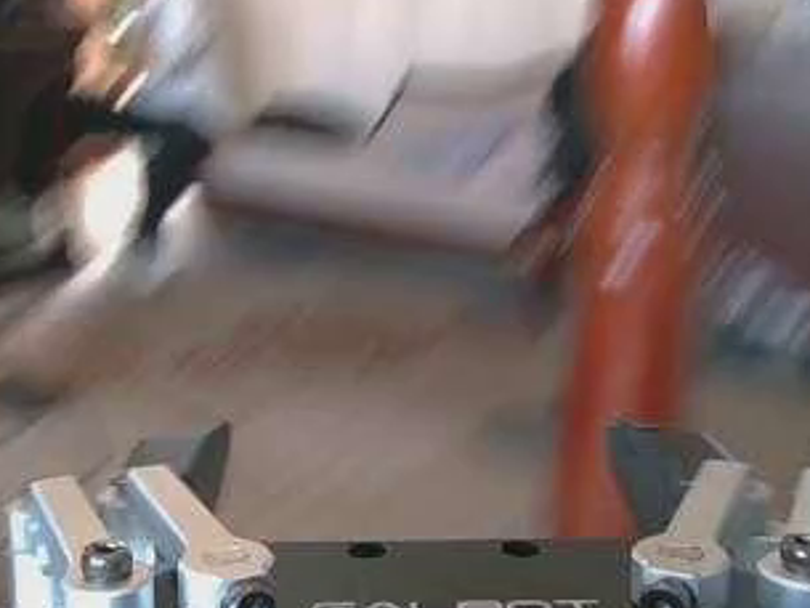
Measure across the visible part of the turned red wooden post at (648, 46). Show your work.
Actual size ≈ 6.9 cm
Edge pixels: (597, 43), (713, 51)
Apparent size = √((713 − 597)² + (51 − 43)²) = 116 px
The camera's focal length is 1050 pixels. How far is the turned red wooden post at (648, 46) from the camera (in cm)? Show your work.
Distance from the camera = focal length × actual size ÷ apparent size = 1050 × 6.9 ÷ 116 = 62.5 cm
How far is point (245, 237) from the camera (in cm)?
407.1
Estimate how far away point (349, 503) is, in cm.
205.1
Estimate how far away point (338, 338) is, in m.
3.018
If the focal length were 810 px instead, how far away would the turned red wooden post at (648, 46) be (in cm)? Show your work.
Distance from the camera = focal length × actual size ÷ apparent size = 810 × 6.9 ÷ 116 = 48.2 cm
